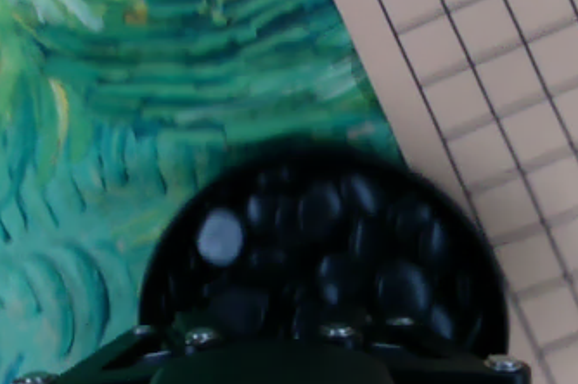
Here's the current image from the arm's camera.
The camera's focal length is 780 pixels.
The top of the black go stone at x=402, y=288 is 4 cm above the table.
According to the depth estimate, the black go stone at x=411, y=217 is 28 cm from the camera.
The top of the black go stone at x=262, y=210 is 3 cm above the table.
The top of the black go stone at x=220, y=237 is 3 cm above the table.
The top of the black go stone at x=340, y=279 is 4 cm above the table.
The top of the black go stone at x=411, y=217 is 4 cm above the table.
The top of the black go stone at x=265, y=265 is 3 cm above the table.
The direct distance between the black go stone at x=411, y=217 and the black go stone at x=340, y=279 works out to 3 cm.
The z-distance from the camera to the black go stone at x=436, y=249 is 28 cm.
